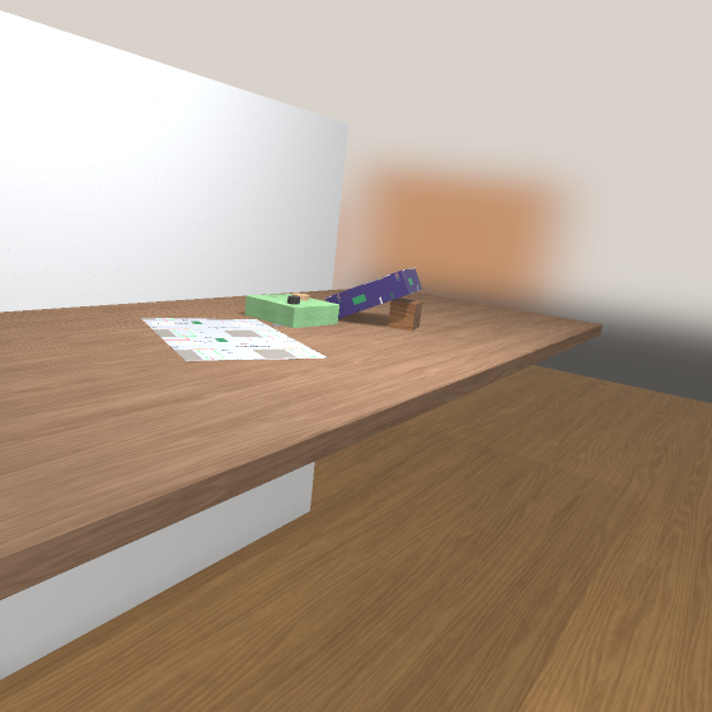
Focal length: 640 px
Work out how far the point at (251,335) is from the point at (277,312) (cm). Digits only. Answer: 13
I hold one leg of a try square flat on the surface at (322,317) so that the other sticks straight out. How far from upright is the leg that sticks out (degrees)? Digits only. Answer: 90
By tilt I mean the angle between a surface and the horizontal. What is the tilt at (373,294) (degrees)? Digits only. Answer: 90
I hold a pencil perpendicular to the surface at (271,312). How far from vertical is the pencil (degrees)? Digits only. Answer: 90
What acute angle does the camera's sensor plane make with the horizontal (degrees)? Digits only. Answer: 78
